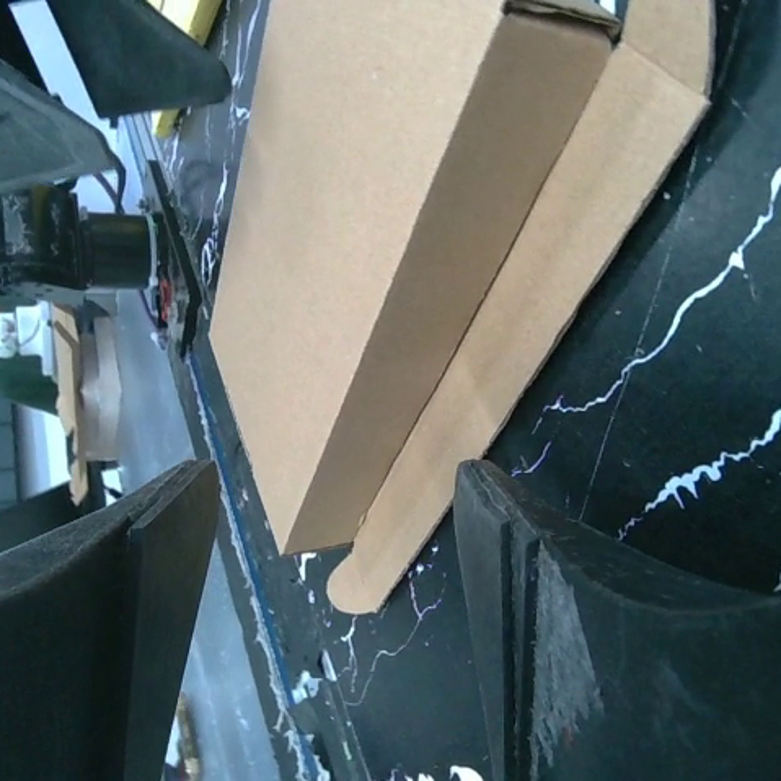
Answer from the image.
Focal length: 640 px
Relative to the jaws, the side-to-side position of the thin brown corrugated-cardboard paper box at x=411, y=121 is 1.9 centimetres right.
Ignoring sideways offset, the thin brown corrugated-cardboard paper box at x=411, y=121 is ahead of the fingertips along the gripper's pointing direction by 6.1 centimetres.
